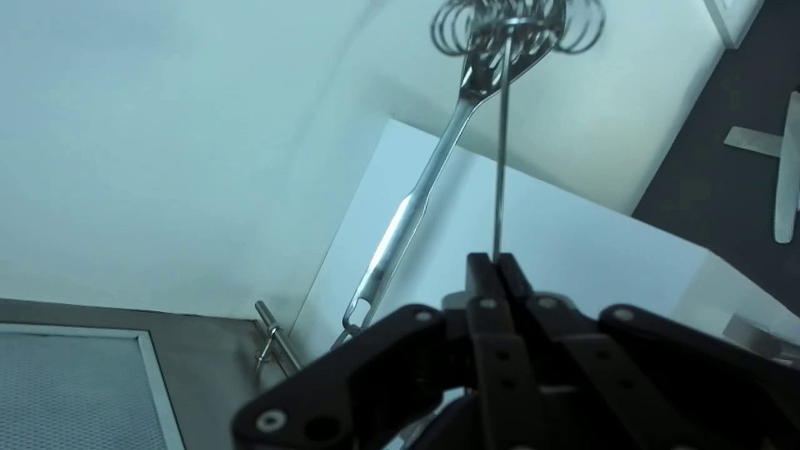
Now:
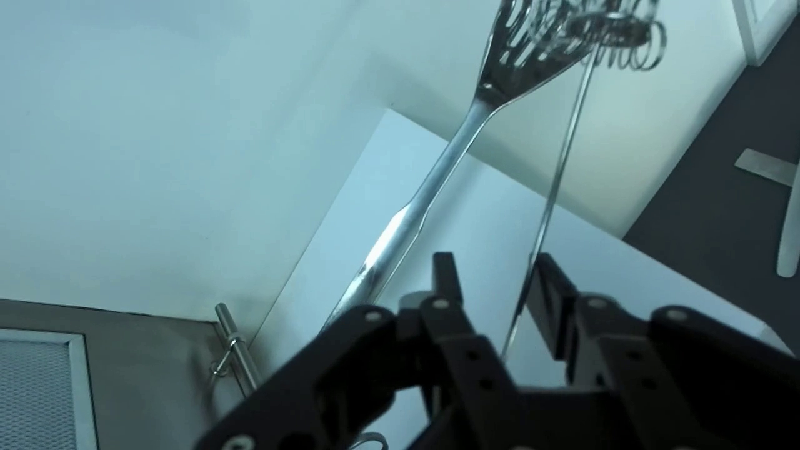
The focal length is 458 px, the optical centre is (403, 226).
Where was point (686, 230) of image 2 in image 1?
[685, 209]
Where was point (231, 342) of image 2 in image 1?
[272, 331]
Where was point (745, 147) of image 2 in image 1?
[733, 125]
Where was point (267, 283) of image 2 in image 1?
[297, 282]
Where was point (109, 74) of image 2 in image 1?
[158, 109]
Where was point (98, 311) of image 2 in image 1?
[157, 313]
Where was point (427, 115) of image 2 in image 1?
[425, 122]
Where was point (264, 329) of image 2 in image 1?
[299, 321]
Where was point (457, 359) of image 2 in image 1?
on the gripper
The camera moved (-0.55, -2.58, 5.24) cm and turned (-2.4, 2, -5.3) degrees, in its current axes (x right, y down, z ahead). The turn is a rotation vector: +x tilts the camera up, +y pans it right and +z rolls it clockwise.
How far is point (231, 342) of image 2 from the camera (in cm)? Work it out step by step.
Match in image 1: (272, 331)
Lens distortion: small
Corrected for the turn = (272, 331) rotated by (2.4, -2, 5.3) degrees = (247, 299)
Disparity in y = 299 - 342 = -43 px
Pixels from centre = 299 - 226 = 73 px
Depth = (focal length * move down - pixels from centre * move ahead) / disparity = (458 * (-2.58) - 73 * 5.24) / (-43) = (-1181.64 - 382.52) / (-43) = -1564.16 / (-43) = 36.4 cm
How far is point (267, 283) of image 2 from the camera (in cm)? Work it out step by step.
Match in image 1: (297, 282)
Lens distortion: small
Corrected for the turn = (297, 282) rotated by (2.4, -2, 5.3) degrees = (277, 252)
Disparity in y = 252 - 283 = -31 px
Pixels from centre = 252 - 226 = 26 px
Depth = (focal length * move down - pixels from centre * move ahead) / disparity = (458 * (-2.58) - 26 * 5.24) / (-31) = (-1181.64 - 136.24) / (-31) = -1317.88 / (-31) = 42.5 cm
